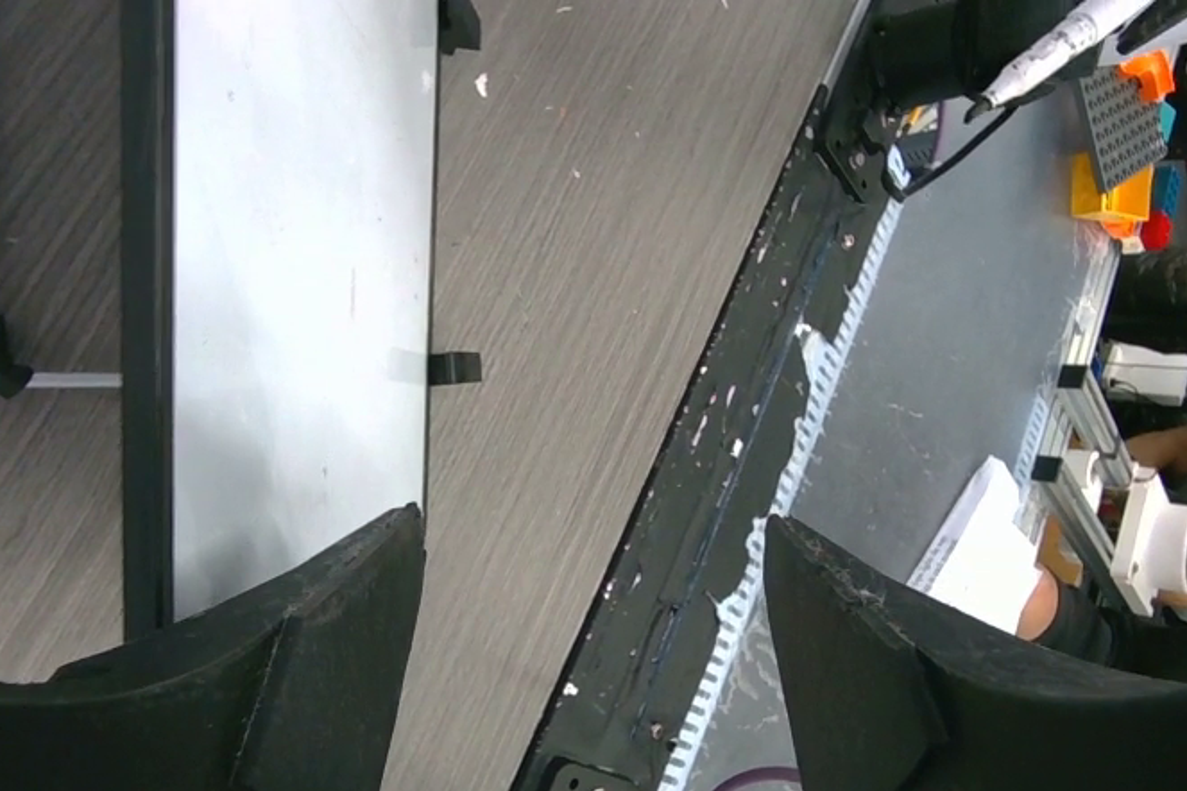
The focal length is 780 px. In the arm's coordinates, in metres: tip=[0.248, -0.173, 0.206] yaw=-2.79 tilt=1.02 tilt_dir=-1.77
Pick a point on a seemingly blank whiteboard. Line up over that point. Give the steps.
Seemingly blank whiteboard: at (305, 72)
Where the gripper would land: (372, 478)
Error right in the picture ≈ -0.034 m
Error up in the picture ≈ 0.092 m
Picture right, in the arm's axes = (cos(yaw), sin(yaw)) = (cos(-2.79), sin(-2.79)) = (-0.939, -0.344)
Picture up, in the arm's axes = (-sin(yaw), cos(yaw)) = (0.344, -0.939)
Move = error right × picture right + error up × picture up = -0.034 × (-0.939, -0.344) + 0.092 × (0.344, -0.939) = (0.064, -0.075) m
New position = tip + move = (0.248, -0.173) + (0.064, -0.075) = (0.312, -0.248) m
Distance to move = √(0.064² + (-0.075)²) = 0.099 m
Already lined up (within 0.02 m)? 0.099 ≥ 0.02, so no
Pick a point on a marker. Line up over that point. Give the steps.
Marker: at (1028, 70)
Where the gripper would land: (372, 478)
Error right in the picture ≈ 0.111 m
Error up in the picture ≈ 0.105 m
Picture right, in the arm's axes = (cos(yaw), sin(yaw)) = (cos(-2.79), sin(-2.79)) = (-0.939, -0.344)
Picture up, in the arm's axes = (-sin(yaw), cos(yaw)) = (0.344, -0.939)
Move = error right × picture right + error up × picture up = 0.111 × (-0.939, -0.344) + 0.105 × (0.344, -0.939) = (-0.068, -0.137) m
New position = tip + move = (0.248, -0.173) + (-0.068, -0.137) = (0.180, -0.310) m
Distance to move = √((-0.068)² + (-0.137)²) = 0.153 m
Already lined up (within 0.02 m)? 0.153 ≥ 0.02, so no
